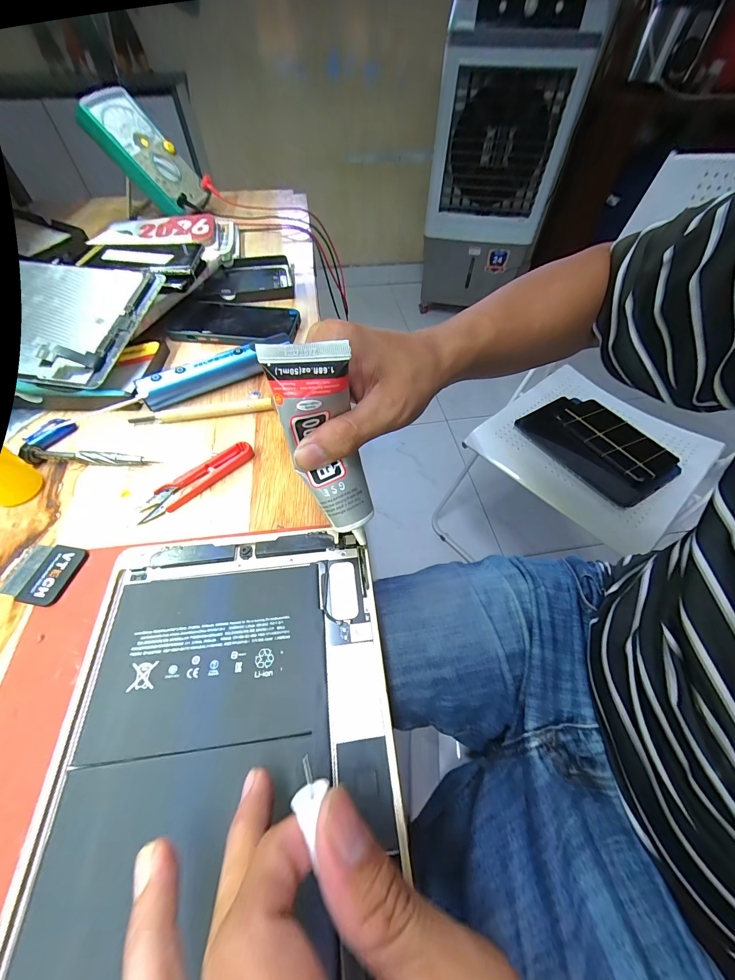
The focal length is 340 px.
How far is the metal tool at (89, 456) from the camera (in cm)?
28.4
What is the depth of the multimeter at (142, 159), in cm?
56.6
